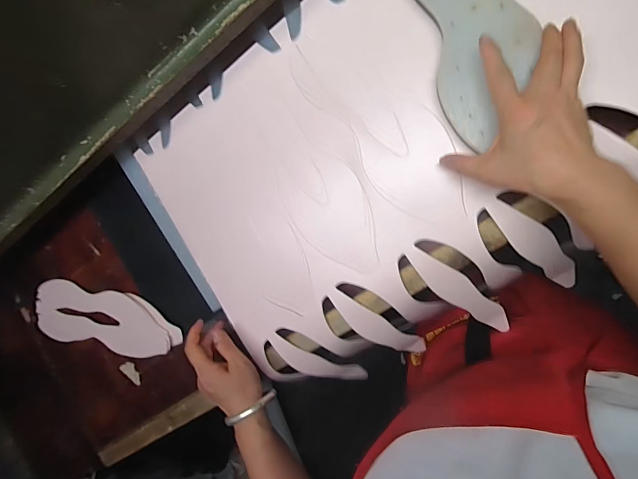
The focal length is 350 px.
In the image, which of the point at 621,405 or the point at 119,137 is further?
the point at 119,137

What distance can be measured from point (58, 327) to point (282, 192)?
483mm

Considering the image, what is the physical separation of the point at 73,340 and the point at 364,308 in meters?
0.513

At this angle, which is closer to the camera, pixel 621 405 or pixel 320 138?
pixel 621 405

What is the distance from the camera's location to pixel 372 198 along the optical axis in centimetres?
41.7

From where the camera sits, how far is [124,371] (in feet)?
1.886

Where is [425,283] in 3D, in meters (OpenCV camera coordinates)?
(0.125, 0.052, 0.416)

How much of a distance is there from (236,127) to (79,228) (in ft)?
1.094

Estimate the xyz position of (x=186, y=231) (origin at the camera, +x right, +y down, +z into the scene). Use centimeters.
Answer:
(-18.6, -1.2, 49.5)

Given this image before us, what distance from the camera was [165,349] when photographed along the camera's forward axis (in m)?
0.534

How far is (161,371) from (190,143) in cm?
35.8

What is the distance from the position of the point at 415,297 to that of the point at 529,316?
176 mm

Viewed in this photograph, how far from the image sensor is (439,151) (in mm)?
391

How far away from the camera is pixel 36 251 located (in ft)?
1.895

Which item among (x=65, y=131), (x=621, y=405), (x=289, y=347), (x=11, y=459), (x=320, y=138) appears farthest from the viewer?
(x=11, y=459)

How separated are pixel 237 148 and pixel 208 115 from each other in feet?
0.210

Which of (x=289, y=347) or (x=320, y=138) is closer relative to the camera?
(x=320, y=138)

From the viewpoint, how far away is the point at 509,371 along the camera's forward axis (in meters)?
0.290

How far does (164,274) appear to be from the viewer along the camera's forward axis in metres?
0.524

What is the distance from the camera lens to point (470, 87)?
0.356 m

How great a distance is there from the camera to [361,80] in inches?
15.90

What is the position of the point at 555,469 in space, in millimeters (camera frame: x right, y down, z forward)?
(133, 130, 198)

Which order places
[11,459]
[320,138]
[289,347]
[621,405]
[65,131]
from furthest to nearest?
[11,459] > [65,131] > [289,347] > [320,138] > [621,405]
